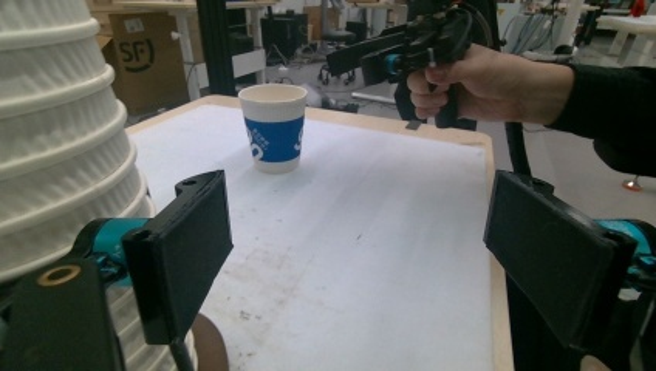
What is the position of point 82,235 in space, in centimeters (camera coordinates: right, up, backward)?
(-6.3, -1.3, -8.5)

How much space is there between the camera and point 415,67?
0.267 meters

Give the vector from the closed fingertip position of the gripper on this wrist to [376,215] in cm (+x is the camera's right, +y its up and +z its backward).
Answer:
(4.0, -2.3, -22.9)

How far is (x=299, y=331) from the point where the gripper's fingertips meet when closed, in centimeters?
14.8

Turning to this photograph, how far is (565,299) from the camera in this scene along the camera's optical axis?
0.210 feet

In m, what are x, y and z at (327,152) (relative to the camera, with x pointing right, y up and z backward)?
(-0.002, 0.046, -0.472)

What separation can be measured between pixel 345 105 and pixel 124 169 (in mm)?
2003

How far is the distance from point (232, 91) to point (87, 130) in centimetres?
143.6

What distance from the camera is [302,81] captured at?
3232 mm

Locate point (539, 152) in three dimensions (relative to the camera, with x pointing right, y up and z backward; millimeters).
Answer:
(1307, 206, -2070)

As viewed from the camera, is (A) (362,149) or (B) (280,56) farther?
(B) (280,56)

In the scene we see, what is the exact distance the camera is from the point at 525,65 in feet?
1.027

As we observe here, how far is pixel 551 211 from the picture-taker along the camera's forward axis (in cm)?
6.9

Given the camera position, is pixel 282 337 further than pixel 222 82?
No

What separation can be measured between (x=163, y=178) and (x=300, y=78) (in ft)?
10.313

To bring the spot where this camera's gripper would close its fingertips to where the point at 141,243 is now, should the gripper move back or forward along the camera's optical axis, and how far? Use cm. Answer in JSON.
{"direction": "back", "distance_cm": 4.6}

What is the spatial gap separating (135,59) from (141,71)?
9.1 centimetres

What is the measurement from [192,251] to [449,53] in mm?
257

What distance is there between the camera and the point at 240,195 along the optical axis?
1.215 feet

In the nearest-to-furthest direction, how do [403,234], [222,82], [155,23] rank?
[403,234], [222,82], [155,23]

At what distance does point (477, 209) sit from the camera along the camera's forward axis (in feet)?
1.166

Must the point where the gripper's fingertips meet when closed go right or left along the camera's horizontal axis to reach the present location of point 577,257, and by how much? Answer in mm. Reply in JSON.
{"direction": "right", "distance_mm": 37}

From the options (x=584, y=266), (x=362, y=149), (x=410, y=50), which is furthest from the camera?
(x=362, y=149)

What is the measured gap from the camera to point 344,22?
12.759ft

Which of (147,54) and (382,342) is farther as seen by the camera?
(147,54)

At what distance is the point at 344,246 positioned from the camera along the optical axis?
30.1cm

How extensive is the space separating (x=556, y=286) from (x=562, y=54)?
116.60 inches
